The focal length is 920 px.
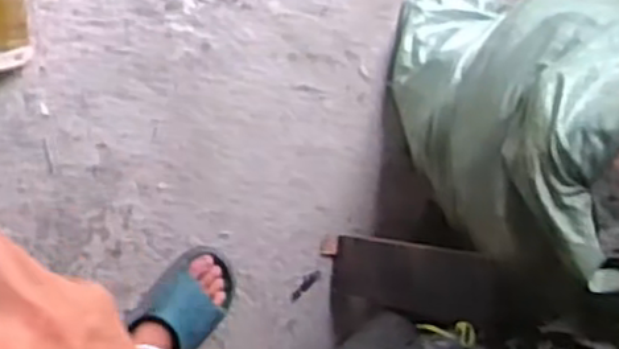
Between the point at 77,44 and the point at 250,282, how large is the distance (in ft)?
1.568

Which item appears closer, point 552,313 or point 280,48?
point 552,313

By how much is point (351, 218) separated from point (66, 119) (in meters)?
0.498

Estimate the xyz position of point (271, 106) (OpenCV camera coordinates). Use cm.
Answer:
(-6.4, -11.2, 151.8)

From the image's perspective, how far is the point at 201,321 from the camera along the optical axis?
1.464 meters

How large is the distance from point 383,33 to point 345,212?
0.303 m

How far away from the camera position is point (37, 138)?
1.425 m

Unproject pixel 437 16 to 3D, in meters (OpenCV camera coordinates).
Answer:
(0.208, -0.258, 1.521)

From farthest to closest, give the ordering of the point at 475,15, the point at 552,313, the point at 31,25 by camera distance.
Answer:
the point at 475,15 > the point at 31,25 > the point at 552,313

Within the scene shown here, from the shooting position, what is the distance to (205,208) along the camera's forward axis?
149.7 cm

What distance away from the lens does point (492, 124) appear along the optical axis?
3.918ft

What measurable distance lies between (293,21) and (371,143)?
0.785ft

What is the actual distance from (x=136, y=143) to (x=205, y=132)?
0.113 metres

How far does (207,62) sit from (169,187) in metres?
0.211

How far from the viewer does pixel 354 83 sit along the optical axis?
60.42 inches

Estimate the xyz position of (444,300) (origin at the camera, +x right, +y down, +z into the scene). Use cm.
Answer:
(18.9, 17.8, 131.3)

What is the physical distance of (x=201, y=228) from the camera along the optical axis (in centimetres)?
149.9

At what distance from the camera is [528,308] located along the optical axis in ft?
3.924

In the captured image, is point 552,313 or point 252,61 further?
point 252,61

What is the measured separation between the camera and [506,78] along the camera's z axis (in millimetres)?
1201

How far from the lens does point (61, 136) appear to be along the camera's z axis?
143.5cm

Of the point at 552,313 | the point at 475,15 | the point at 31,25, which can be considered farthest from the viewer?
the point at 475,15
